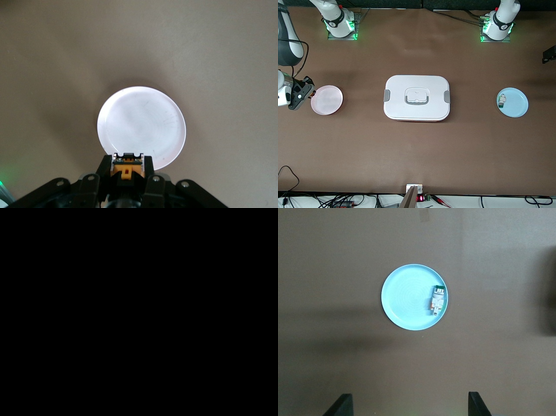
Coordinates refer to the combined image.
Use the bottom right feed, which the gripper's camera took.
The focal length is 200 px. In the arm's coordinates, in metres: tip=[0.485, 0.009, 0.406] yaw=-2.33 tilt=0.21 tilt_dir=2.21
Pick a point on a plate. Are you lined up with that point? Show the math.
Plate: at (414, 297)
Where the gripper would land: (425, 303)
Gap right in the image ≈ -0.029 m
Gap up in the image ≈ 0.016 m
Image right, in the arm's axes = (cos(yaw), sin(yaw)) = (cos(-2.33), sin(-2.33)) = (-0.688, -0.725)
Image up, in the arm's axes = (-sin(yaw), cos(yaw)) = (0.725, -0.688)
Move = gap right × image right + gap up × image up = -0.029 × (-0.688, -0.725) + 0.016 × (0.725, -0.688) = (0.032, 0.010) m
Goal = tip + move = (0.485, 0.009) + (0.032, 0.010) = (0.517, 0.019) m
Distance to move = √(0.032² + 0.010²) = 0.034 m
Lined up (within 0.02 m)? 0.034 ≥ 0.02, so no
